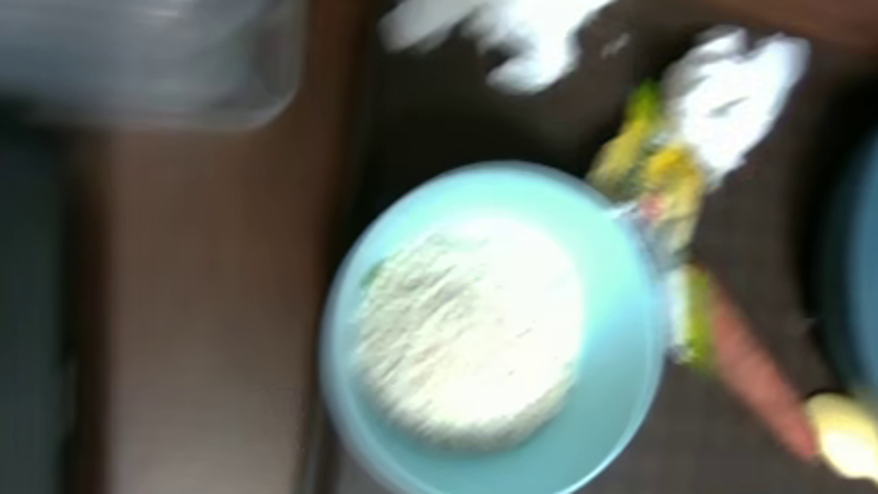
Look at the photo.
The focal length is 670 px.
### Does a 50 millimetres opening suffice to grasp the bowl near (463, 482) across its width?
no

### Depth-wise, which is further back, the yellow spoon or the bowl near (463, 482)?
the yellow spoon

